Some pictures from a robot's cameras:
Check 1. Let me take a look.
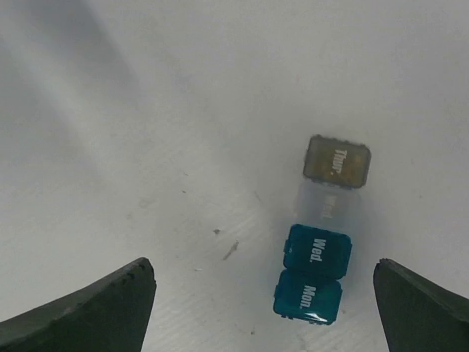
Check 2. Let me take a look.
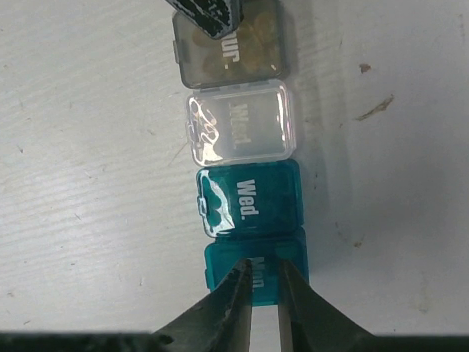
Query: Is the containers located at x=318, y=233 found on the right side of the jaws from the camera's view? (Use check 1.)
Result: Yes
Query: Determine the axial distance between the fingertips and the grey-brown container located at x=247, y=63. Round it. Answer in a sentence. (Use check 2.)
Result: That'd be 2 in.
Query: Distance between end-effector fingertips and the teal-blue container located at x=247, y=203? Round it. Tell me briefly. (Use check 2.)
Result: Estimated at 1 in.
